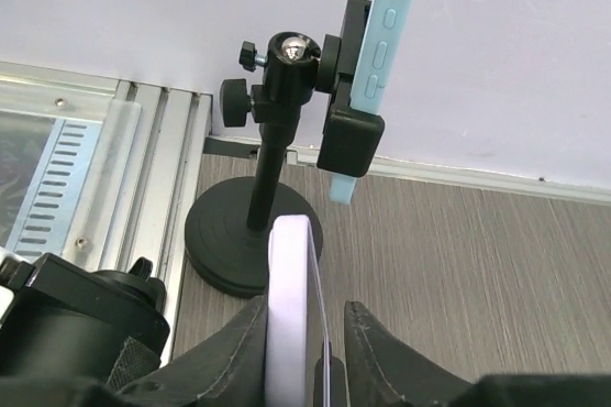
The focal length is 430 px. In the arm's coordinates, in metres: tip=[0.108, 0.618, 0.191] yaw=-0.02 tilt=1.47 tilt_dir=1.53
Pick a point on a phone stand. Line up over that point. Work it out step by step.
Phone stand: at (232, 216)
Spot straight below the gripper: (305, 312)
Error right in the image ~ -0.032 m
Error up in the image ~ 0.152 m
Image right, in the arm's axes = (cos(yaw), sin(yaw)) = (cos(-0.02), sin(-0.02)) = (1.000, -0.020)
Image up, in the arm's axes = (-sin(yaw), cos(yaw)) = (0.020, 1.000)
Move = error right * image right + error up * image up = -0.032 * (1.000, -0.020) + 0.152 * (0.020, 1.000) = (-0.029, 0.153) m
Goal = tip + move = (0.108, 0.618) + (-0.029, 0.153) = (0.079, 0.771) m
Distance to move = sqrt((-0.029)**2 + 0.153**2) = 0.156 m
Lined up before moving (within 0.02 m)? 0.156 >= 0.02, so no
